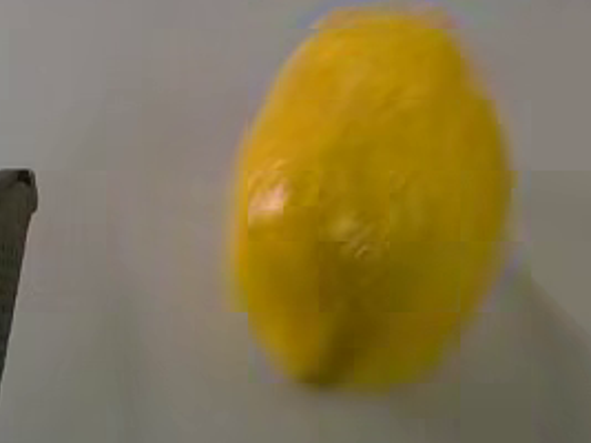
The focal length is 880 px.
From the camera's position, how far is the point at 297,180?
13.5cm

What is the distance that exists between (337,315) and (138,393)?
0.117 feet

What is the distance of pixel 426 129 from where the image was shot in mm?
139

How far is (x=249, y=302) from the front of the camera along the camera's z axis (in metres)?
0.147

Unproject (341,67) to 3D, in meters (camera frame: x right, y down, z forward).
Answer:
(0.008, -0.026, 0.146)

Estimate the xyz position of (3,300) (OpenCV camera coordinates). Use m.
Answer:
(-0.031, 0.008, 0.093)

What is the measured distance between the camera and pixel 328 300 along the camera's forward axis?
0.136 meters

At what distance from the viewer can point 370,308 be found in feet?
0.446

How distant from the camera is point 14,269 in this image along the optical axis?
0.097 metres

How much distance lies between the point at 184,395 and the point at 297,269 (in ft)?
0.097

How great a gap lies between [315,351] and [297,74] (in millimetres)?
48

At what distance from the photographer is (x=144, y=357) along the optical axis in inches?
5.90

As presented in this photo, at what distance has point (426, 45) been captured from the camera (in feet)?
0.495

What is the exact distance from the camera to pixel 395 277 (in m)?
0.134

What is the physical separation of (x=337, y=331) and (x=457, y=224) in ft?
0.081

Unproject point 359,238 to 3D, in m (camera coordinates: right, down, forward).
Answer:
(0.009, 0.002, 0.133)
